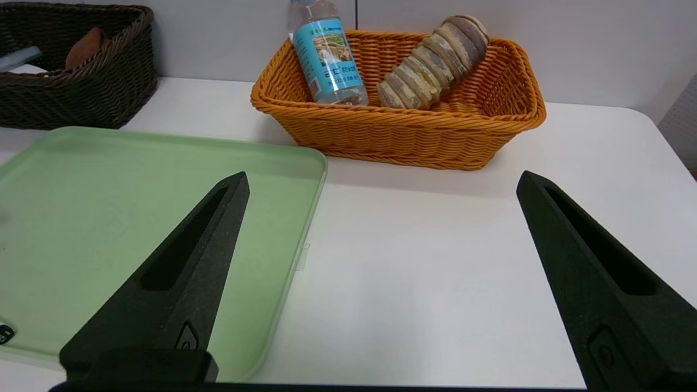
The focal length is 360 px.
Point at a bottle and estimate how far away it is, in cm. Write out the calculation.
Location: (316, 30)
Endpoints: (300, 62), (348, 45)
Size in the image = sqrt((348 - 300)^2 + (62 - 45)^2) = 51 px
Physical size: about 5.8 cm
Distance from the camera = focal length * physical size / size in the image = 360 * 5.8 / 51 = 40.9 cm
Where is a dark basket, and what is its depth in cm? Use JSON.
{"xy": [93, 96], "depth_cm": 42.1}
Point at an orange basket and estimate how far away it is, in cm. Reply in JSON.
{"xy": [451, 136], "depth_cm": 34.9}
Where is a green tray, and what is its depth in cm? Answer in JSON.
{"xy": [102, 187], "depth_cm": 39.8}
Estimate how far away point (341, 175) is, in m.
0.408
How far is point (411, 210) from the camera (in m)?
0.370
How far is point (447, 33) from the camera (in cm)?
41.0
